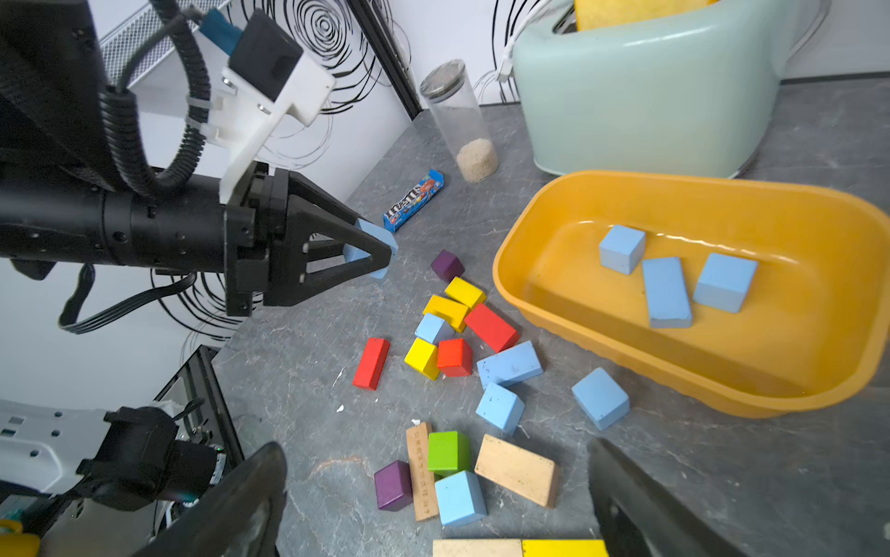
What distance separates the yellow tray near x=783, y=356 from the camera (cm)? 22.7
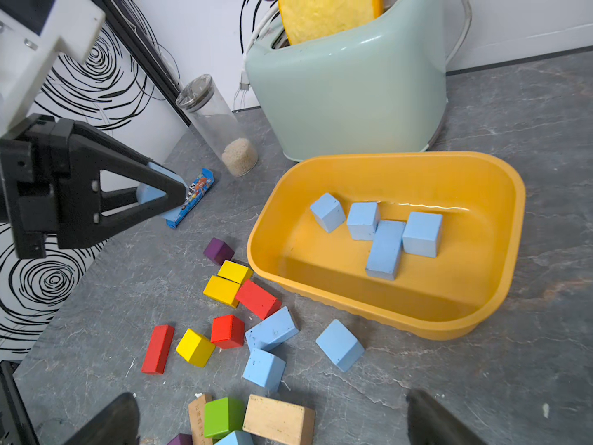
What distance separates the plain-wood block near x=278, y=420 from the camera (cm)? 25.1
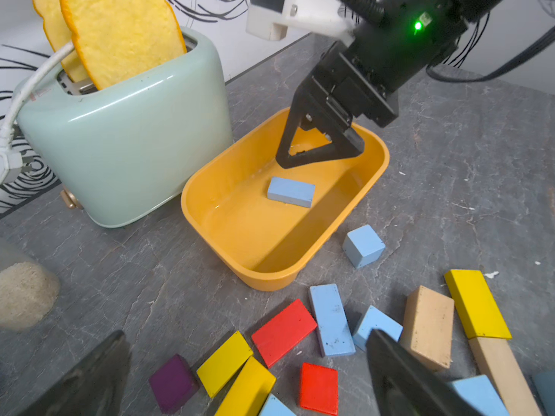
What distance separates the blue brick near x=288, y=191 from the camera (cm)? 34.4
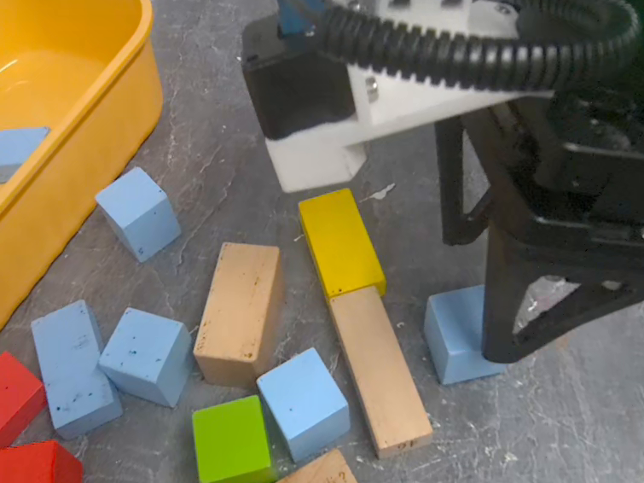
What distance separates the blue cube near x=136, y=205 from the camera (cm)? 30.2
